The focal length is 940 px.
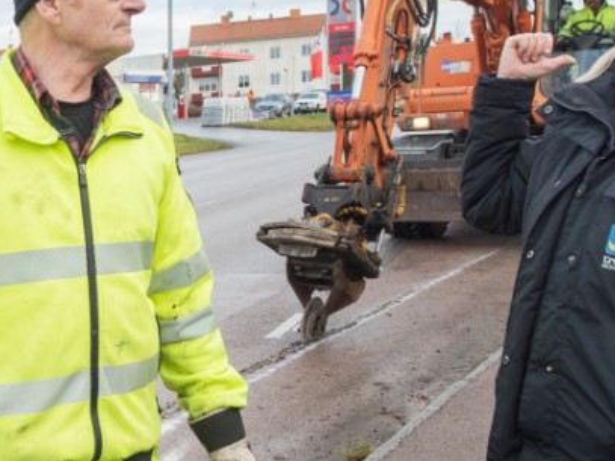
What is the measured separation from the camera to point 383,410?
5521mm

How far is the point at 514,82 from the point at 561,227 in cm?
63

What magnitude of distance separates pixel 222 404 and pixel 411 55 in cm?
669

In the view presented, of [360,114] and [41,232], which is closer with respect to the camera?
[41,232]

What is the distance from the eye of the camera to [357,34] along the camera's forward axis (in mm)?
8310

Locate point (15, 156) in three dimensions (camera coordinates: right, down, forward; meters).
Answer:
(-0.62, -0.16, 1.93)

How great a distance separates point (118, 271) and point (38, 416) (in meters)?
0.35

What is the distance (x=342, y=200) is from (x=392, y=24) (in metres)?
1.80

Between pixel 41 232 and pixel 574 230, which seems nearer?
pixel 41 232

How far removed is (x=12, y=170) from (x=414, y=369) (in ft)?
15.5

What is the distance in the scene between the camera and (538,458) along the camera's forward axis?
2.28 metres

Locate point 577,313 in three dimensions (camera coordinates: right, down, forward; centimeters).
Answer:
(59, 18, 222)

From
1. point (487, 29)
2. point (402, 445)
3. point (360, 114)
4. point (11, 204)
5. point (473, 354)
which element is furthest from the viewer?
point (487, 29)

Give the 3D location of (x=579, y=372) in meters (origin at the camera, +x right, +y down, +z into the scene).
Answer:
(0.59, 0.31, 2.22)

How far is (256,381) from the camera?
602 centimetres

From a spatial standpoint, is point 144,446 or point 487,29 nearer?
point 144,446

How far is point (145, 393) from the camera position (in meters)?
2.13

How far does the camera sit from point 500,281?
9248mm

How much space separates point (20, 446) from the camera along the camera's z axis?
6.15 feet

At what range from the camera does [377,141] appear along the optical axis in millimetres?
8158

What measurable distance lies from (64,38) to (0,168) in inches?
15.4

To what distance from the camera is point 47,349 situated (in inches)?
75.2

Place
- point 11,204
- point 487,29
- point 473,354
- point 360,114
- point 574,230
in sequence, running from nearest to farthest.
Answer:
point 11,204, point 574,230, point 473,354, point 360,114, point 487,29
